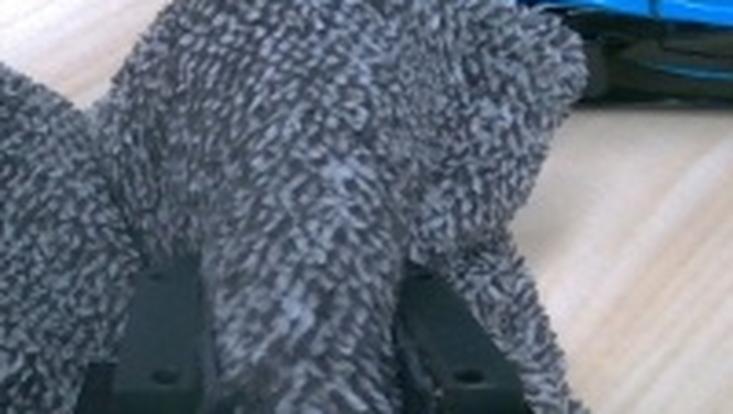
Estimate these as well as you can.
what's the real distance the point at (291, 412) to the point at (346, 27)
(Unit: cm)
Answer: 4.4cm
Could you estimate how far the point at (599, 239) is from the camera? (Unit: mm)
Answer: 158mm
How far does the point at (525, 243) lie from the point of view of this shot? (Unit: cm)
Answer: 15.4cm
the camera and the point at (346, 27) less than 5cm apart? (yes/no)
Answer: no
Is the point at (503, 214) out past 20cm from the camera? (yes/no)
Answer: no
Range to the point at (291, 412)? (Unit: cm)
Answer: 6.6cm
